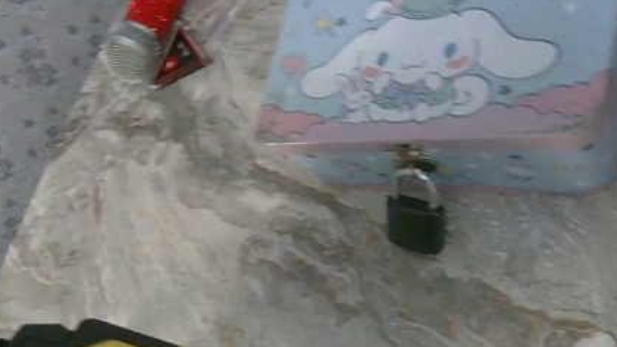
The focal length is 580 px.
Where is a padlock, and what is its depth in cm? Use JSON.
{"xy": [416, 219], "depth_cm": 31.0}
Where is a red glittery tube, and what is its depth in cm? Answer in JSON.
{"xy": [134, 49], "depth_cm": 50.3}
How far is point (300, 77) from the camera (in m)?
0.324
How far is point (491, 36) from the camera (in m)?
0.260
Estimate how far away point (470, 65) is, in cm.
26.2
